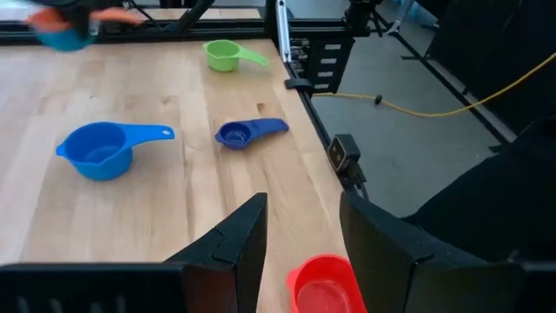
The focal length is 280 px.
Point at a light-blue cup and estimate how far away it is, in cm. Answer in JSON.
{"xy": [95, 148], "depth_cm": 41.1}
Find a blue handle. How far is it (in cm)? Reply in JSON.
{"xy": [142, 134], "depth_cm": 39.9}
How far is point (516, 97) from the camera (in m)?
1.801
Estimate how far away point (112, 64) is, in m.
0.572
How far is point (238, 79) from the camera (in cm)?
58.5
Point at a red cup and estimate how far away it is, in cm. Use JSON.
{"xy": [321, 283], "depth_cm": 33.0}
